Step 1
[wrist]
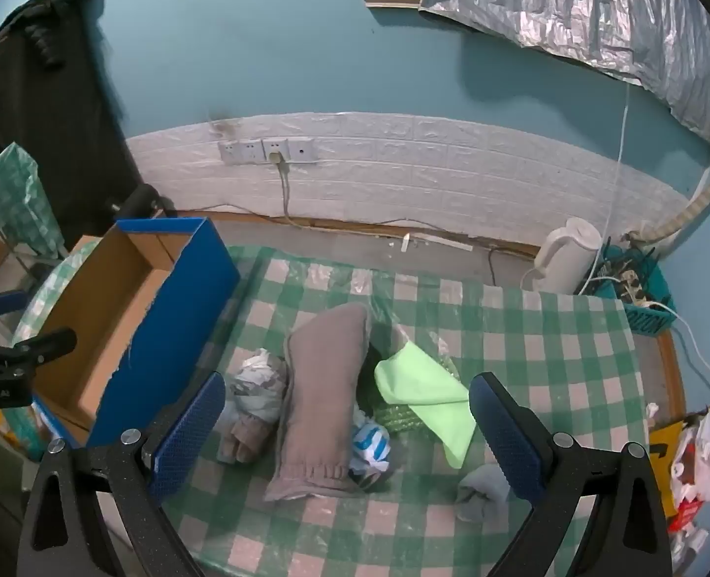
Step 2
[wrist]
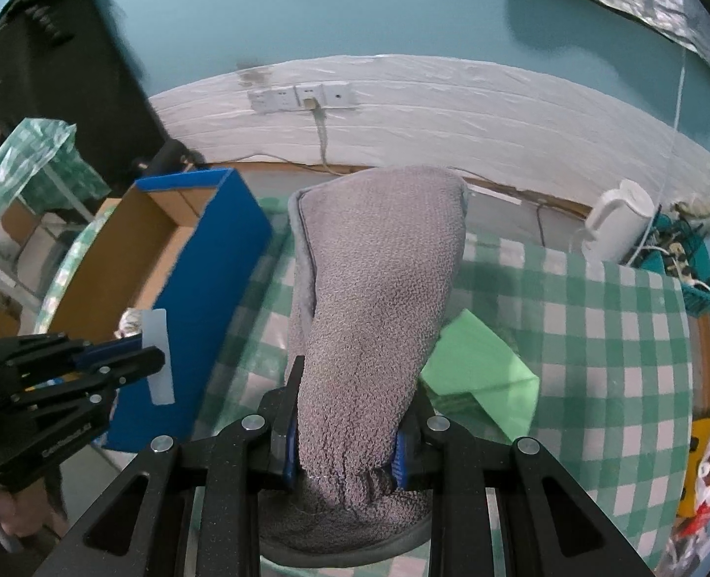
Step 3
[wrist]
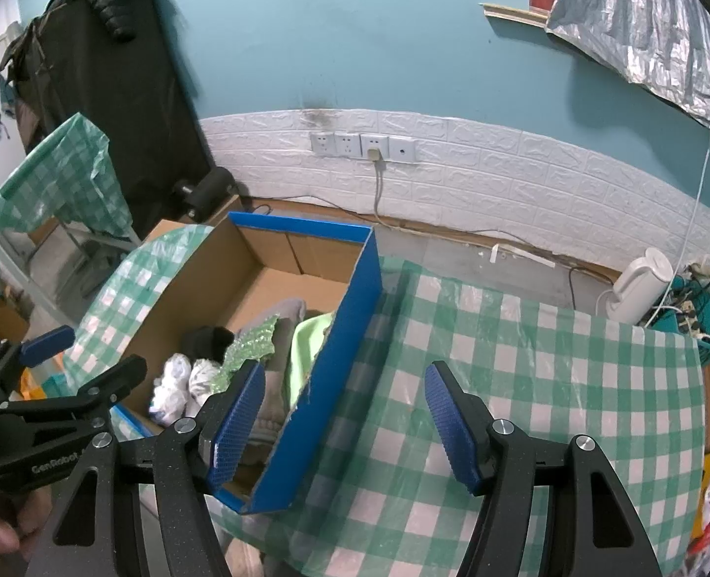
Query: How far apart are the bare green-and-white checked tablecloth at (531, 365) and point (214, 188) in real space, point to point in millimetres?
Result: about 1122 mm
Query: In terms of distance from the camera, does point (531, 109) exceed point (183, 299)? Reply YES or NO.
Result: YES
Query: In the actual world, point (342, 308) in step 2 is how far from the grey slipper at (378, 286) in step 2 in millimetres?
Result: about 13 mm
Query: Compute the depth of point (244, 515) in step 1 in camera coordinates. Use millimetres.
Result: about 228 mm
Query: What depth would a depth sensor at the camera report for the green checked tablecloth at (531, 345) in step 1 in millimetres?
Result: about 345 mm
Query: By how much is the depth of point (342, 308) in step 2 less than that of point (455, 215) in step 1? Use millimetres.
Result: 802 mm
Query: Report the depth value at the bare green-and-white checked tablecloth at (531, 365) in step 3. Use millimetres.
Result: about 336 mm
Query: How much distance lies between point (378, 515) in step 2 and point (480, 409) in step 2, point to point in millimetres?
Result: about 227 mm
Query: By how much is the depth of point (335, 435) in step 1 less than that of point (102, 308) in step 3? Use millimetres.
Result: 233 mm
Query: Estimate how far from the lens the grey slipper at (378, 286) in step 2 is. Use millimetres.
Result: about 98 mm
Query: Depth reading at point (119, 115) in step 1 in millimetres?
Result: about 776 mm
